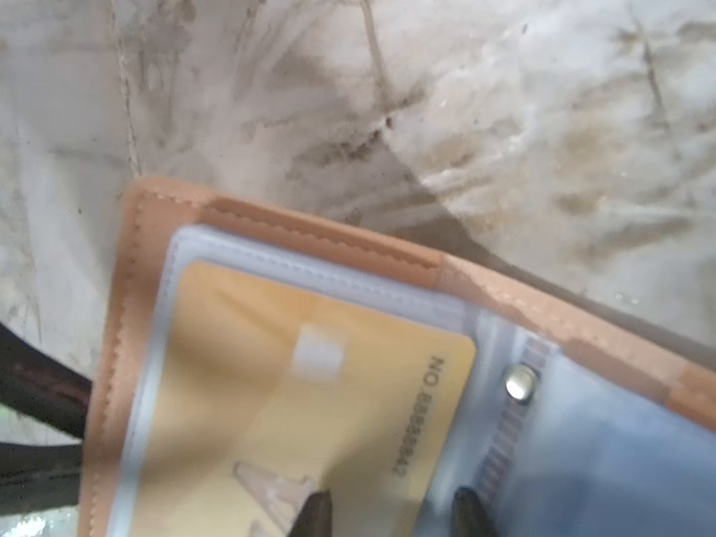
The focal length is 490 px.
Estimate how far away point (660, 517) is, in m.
0.08
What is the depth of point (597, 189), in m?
0.09
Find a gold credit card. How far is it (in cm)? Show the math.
Pixel: (308, 395)
Endpoints: (144, 458), (410, 532)
Size in the image = √((410 − 144)² + (532 − 458)²) = 276 px
Actual size ≈ 5.2 cm
Distance = focal length × actual size / size in the image = 490 × 5.2 / 276 = 9.2 cm
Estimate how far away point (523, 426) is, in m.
0.09
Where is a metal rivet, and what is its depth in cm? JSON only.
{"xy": [521, 380], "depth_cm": 8.8}
